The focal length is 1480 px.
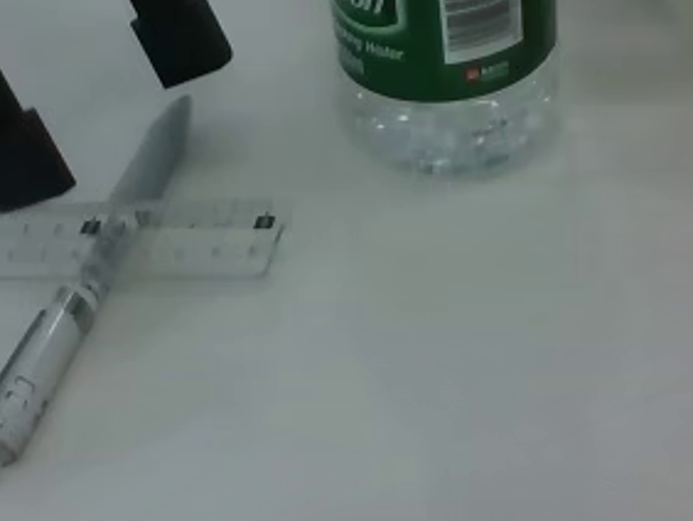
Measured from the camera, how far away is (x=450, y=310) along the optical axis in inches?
14.76

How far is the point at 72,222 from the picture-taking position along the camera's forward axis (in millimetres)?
415

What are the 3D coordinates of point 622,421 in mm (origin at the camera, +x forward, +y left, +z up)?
(342, -62, -36)

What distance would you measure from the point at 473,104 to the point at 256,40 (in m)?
0.11

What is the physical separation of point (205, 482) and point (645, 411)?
10.1 centimetres

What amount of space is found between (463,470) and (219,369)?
0.225 ft

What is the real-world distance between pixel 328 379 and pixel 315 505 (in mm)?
38

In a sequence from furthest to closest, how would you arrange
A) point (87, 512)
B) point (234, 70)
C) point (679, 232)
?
point (234, 70) → point (679, 232) → point (87, 512)

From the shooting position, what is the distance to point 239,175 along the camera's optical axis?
16.73 inches

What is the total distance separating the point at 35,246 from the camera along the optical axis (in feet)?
1.35

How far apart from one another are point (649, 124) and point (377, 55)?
0.08 metres

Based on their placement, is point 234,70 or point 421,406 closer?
point 421,406

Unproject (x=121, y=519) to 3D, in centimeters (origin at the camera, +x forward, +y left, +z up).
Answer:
(33.7, 5.1, -5.9)

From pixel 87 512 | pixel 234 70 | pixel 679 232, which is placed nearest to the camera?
pixel 87 512

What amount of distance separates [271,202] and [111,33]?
0.11 metres

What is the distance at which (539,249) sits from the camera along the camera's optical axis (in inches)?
15.27

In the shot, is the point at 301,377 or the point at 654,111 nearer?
the point at 301,377

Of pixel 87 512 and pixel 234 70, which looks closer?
pixel 87 512

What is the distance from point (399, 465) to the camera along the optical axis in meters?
0.34

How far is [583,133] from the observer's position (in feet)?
1.38

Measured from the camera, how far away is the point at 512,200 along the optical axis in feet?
1.32

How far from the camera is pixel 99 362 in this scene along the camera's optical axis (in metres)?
0.38

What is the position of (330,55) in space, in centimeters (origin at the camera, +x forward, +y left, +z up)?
(46.3, 0.5, 6.4)
